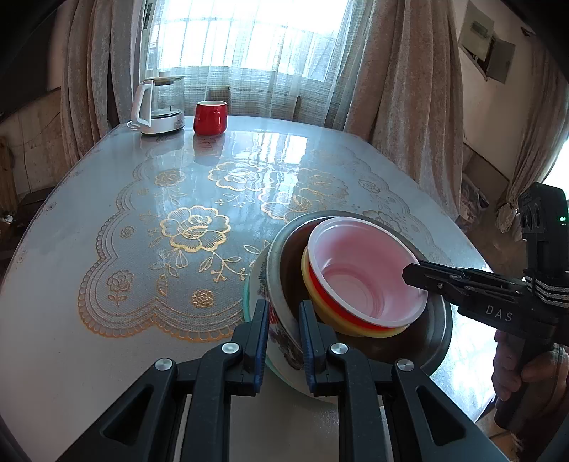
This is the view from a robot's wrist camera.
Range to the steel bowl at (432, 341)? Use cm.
14.3
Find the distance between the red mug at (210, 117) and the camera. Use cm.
45.2
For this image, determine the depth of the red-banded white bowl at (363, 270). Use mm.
220
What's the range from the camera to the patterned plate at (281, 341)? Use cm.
14.4
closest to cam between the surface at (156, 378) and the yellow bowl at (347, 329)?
surface at (156, 378)
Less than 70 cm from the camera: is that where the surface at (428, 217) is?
yes
